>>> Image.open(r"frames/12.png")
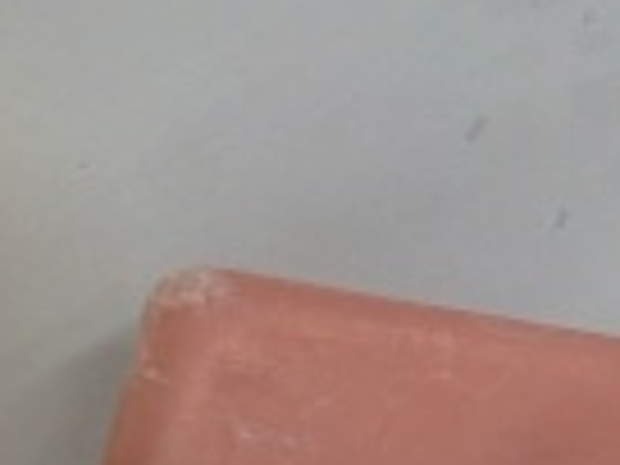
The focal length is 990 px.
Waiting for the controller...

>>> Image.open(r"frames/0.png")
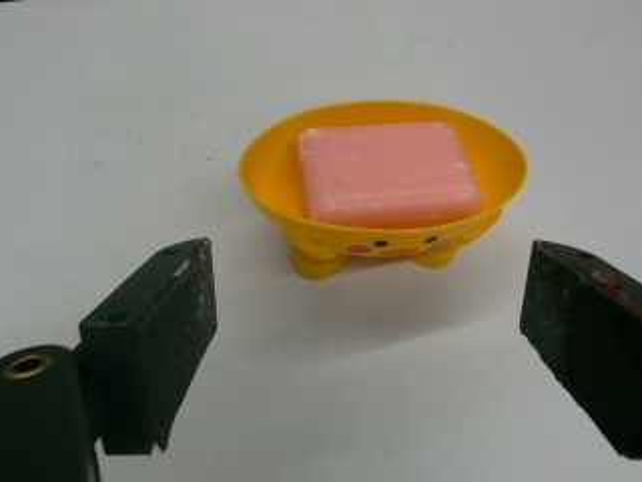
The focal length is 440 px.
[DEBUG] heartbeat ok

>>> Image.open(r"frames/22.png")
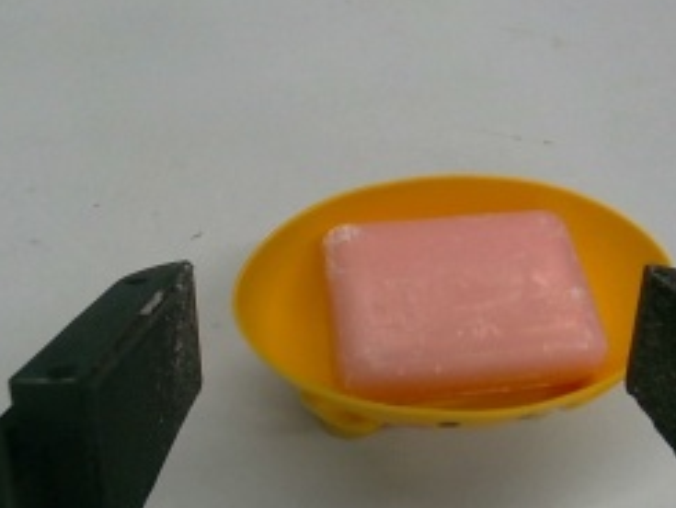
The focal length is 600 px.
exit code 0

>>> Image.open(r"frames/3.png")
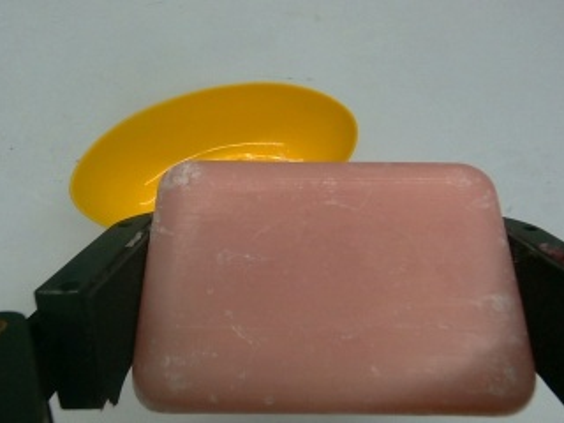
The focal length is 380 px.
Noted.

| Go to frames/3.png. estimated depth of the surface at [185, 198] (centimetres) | 8 |
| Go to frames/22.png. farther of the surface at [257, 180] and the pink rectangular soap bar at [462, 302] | surface at [257, 180] |
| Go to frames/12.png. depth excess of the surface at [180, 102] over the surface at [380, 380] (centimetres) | 6 |
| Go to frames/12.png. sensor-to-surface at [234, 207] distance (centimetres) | 17 |
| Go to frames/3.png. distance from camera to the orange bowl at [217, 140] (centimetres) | 20 |
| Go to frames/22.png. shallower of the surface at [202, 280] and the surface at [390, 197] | surface at [390, 197] |
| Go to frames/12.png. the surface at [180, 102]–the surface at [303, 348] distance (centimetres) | 7 |
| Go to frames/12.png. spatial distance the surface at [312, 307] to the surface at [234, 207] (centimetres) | 5 |
